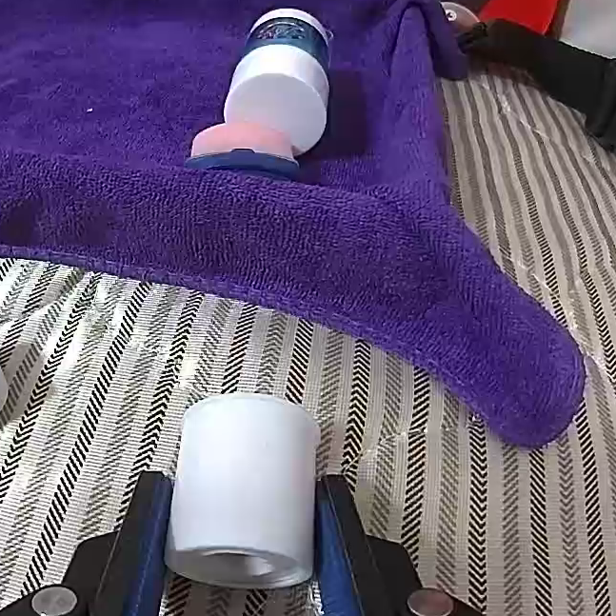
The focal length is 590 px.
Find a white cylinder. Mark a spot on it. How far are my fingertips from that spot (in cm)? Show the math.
Where the fingertips would meet: at (246, 506), depth ≈ 12.9 cm
White cylinder: at (242, 497), depth ≈ 10.2 cm
Forward = object depth - fingertip depth = 10.2 - 12.9 = -2.7 cm
Right of the fingertips ≈ -0.1 cm
Down from the fingertips ≈ -0.9 cm
Straight-line distance = sqrt(forward^2 + right^2 + down^2) = sqrt((-2.7)^2 + (-0.1)^2 + (-0.9)^2) = 2.8 cm
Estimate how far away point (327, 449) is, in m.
0.14
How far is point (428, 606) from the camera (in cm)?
7.6
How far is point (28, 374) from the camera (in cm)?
14.9
